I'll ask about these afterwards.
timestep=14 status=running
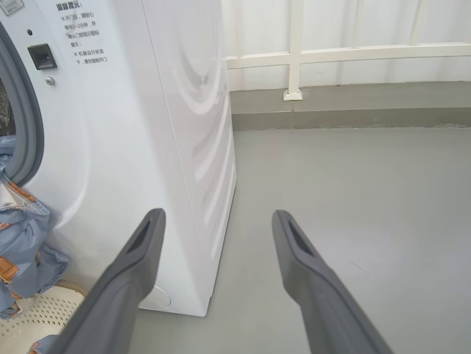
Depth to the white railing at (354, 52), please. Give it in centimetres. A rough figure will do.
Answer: 83
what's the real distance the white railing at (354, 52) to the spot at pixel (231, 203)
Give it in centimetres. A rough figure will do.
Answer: 60
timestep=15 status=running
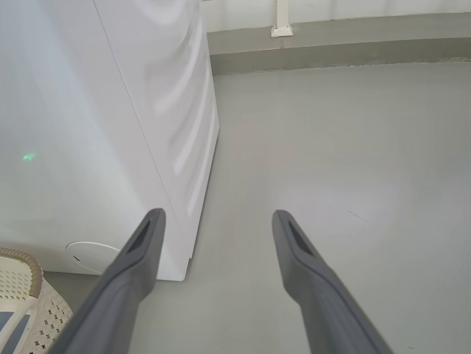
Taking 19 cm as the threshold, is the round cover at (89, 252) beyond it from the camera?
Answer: yes
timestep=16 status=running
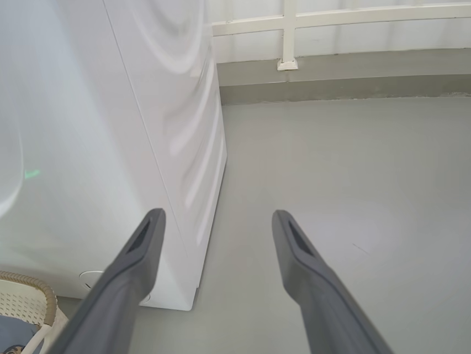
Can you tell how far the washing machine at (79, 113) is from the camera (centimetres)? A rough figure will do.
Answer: 17
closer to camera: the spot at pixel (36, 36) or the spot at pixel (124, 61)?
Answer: spot at pixel (36, 36)
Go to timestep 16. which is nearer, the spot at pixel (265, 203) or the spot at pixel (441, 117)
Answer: spot at pixel (265, 203)
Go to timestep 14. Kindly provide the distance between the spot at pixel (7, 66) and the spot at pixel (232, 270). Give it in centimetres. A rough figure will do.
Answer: 45
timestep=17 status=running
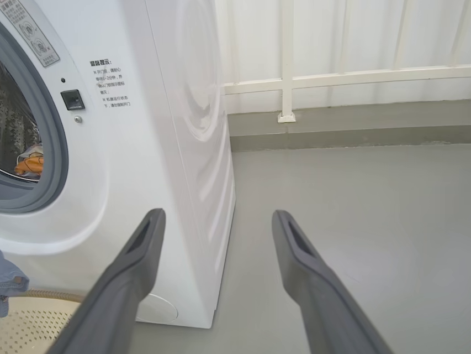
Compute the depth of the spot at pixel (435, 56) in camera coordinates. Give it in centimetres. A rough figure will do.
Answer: 88
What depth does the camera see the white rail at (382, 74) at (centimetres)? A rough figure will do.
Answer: 89
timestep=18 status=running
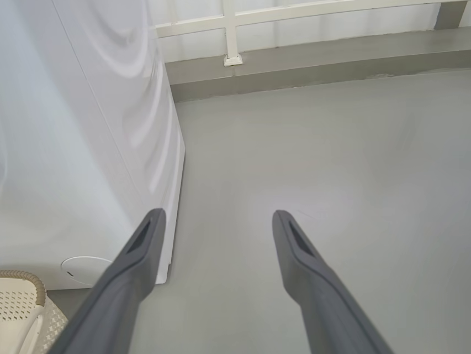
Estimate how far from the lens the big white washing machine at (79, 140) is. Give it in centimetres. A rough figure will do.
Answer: 23
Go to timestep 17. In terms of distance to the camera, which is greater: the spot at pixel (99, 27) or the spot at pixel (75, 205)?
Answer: spot at pixel (75, 205)
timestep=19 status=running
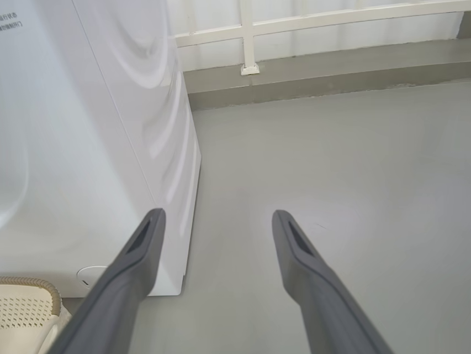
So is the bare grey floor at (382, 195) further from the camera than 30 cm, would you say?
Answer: yes
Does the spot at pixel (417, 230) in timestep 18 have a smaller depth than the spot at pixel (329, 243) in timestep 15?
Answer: no
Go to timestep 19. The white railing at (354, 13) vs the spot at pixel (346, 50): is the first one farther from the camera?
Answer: no
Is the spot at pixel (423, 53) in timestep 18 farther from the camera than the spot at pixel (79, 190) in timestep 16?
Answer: yes
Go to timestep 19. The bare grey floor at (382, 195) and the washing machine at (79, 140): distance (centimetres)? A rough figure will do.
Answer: 54
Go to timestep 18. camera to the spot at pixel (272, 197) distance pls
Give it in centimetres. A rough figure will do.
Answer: 56
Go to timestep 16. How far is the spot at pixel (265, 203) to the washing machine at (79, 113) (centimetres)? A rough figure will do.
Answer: 41
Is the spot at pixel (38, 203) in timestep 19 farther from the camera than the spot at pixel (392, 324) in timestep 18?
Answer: no
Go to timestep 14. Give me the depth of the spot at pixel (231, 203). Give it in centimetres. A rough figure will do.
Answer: 64
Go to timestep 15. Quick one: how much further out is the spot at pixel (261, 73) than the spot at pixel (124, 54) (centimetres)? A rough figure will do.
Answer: 59
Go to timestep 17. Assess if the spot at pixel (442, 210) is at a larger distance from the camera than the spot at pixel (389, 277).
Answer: yes
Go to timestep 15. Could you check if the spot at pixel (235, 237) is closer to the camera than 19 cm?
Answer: no
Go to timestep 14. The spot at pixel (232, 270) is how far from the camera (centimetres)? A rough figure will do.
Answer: 52
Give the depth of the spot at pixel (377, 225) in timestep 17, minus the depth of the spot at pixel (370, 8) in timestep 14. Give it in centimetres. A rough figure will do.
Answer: -15
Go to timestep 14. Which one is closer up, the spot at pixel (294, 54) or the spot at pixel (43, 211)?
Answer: spot at pixel (43, 211)
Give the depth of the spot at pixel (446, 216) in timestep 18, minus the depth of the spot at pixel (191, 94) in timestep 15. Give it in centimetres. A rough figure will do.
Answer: 11
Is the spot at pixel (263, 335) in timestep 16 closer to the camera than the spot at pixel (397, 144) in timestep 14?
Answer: yes
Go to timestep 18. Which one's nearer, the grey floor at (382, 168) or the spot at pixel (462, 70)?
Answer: grey floor at (382, 168)
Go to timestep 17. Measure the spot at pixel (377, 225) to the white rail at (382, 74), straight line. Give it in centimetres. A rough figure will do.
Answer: 53
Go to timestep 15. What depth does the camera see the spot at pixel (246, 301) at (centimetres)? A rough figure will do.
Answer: 36
